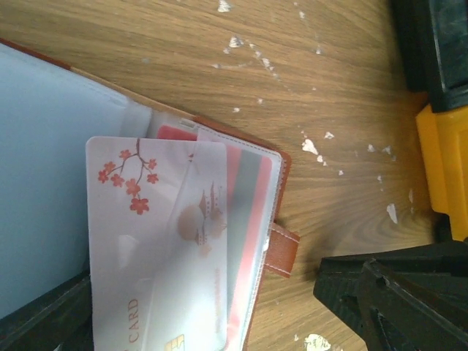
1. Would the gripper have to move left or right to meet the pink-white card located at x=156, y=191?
It's left for the pink-white card located at x=156, y=191.
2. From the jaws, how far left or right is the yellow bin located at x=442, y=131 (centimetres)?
15.0 centimetres to the right or so.
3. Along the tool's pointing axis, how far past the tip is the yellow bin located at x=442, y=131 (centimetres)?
Roughly 12.7 centimetres ahead of the tips.
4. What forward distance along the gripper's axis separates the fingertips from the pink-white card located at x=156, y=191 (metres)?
0.011 metres forward.
